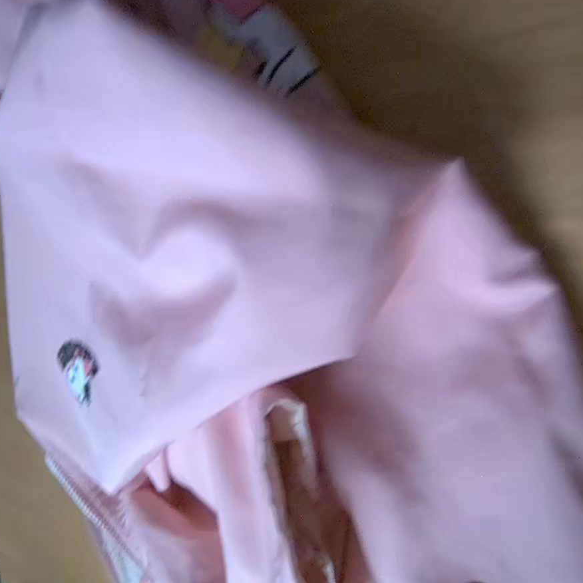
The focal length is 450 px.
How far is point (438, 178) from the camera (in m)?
0.16
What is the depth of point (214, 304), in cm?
17.5
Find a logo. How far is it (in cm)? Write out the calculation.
Location: (76, 358)
Edge pixels: (67, 341), (90, 389)
Span in the image = √((90 - 67)² + (389 - 341)²) = 53 px
True span ≈ 3.3 cm
Depth = focal length × true span / span in the image = 450 × 3.3 / 53 = 28.0 cm
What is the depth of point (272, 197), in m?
0.15
